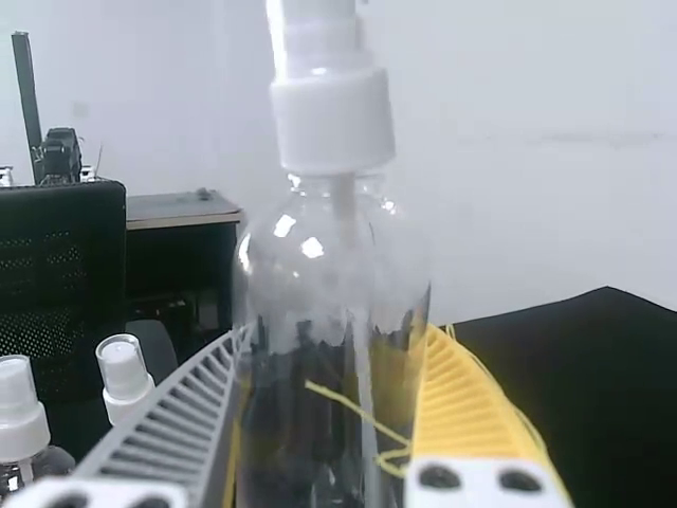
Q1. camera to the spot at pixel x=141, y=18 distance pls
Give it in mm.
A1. 1472 millimetres or so.

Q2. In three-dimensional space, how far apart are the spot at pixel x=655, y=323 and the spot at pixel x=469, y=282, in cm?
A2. Around 40.4 centimetres.

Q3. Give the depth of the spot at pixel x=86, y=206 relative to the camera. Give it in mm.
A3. About 336 millimetres from the camera.

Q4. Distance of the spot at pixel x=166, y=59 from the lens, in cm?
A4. The depth is 150.8 centimetres.

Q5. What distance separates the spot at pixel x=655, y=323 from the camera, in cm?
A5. Close to 61.2 centimetres.

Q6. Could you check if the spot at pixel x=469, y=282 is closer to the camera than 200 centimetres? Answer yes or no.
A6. Yes

